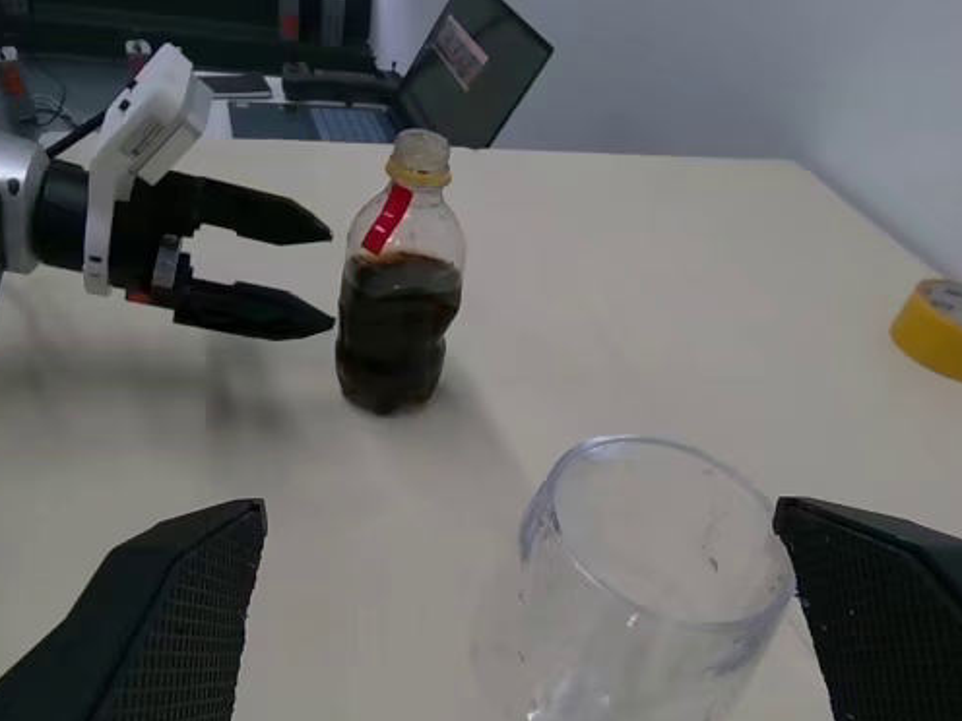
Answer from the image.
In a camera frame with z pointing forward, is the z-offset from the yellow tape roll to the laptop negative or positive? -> positive
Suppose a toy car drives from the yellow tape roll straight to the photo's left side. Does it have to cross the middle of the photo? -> yes
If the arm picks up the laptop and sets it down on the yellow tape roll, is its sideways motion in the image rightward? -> yes
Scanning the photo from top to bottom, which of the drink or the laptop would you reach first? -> the laptop
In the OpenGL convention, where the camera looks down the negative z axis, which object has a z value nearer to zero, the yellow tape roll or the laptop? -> the yellow tape roll
